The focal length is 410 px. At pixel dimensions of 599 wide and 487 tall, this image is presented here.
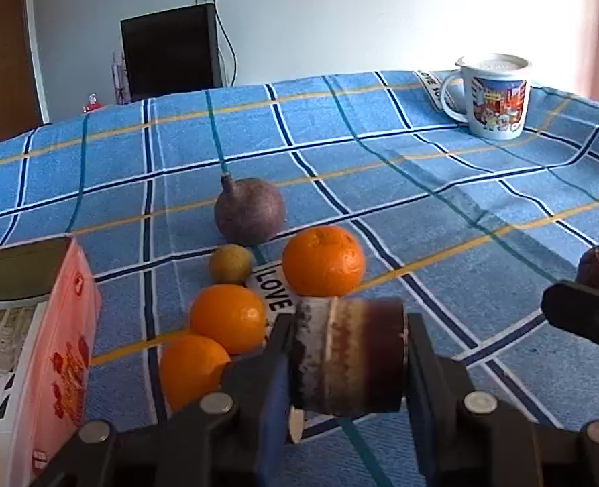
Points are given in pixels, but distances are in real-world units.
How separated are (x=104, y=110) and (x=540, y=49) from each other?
1.105 meters

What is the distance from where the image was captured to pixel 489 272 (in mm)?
240

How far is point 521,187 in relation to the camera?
33.9 cm

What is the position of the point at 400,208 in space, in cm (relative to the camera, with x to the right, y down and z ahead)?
(7.9, -2.7, 31.4)

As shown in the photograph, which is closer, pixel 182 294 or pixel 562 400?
pixel 562 400

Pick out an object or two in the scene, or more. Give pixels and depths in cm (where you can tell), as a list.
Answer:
- mug (492,96): 42.4 cm
- table (562,193): 32.7 cm
- oranges (324,261): 22.1 cm
- tin (45,300)

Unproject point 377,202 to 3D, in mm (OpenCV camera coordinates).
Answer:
(64, -33, 330)

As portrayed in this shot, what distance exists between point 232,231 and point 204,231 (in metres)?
0.043

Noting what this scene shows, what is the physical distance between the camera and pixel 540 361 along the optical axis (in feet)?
0.578

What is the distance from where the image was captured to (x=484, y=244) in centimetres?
26.2

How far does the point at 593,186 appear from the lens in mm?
332

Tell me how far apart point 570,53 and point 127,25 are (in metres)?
1.994

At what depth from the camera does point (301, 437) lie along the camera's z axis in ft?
0.525

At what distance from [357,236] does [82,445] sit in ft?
0.792

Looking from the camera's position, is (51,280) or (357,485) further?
(51,280)

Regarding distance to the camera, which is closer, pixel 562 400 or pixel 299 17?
pixel 562 400

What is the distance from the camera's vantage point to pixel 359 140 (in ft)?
1.494

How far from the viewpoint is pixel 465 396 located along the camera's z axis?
7.9 cm
